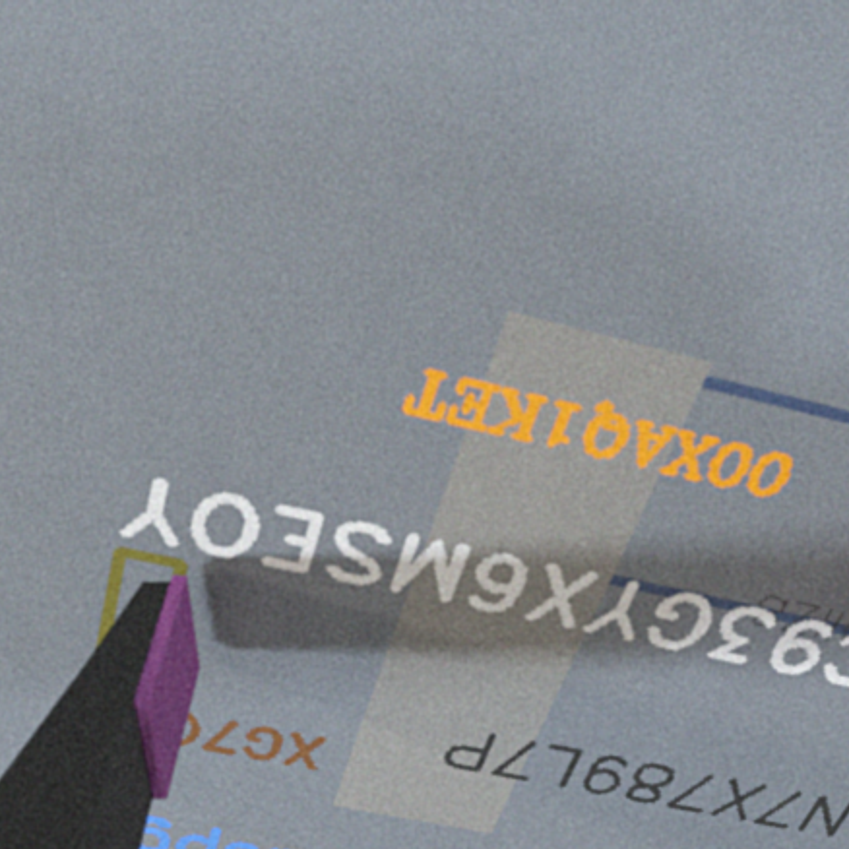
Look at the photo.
- remaining stroke from the fingertips to the spot at pixel (x=774, y=510): 6 mm
- left or right from the fingertips to the book: Left
- the spot at pixel (x=774, y=510) lateral displacement relative to the gripper: Right 27 mm
